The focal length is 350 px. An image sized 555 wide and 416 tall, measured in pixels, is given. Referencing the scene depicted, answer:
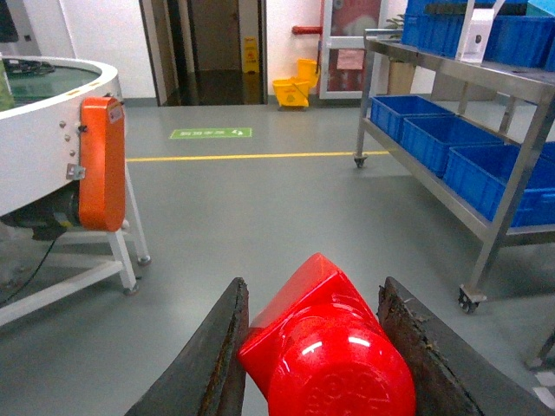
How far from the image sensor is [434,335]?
7.3 cm

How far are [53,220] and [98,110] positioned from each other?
394mm

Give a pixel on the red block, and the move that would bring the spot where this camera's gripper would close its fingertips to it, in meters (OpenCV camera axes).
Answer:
(324, 346), offset (-0.001, 0.002, -0.034)

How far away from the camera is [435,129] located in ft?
6.633

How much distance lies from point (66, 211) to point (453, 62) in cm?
156.5

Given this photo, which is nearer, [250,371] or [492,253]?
[250,371]

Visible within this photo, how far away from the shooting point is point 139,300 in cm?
149.5

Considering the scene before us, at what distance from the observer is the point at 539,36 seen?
131.4cm

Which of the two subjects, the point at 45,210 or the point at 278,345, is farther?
the point at 45,210

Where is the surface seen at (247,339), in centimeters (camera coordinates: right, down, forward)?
(-0.7, 2.4, 6.8)

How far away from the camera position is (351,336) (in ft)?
0.224

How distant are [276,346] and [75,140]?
1.239 meters

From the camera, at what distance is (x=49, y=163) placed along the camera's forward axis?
1.016 meters

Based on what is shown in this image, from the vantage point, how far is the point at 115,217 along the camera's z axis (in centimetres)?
120.1

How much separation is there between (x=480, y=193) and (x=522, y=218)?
168 millimetres

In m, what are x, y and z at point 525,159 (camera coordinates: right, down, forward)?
(0.755, -0.178, 1.077)

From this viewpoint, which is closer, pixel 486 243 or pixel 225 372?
pixel 225 372

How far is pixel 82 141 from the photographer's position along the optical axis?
1110 mm
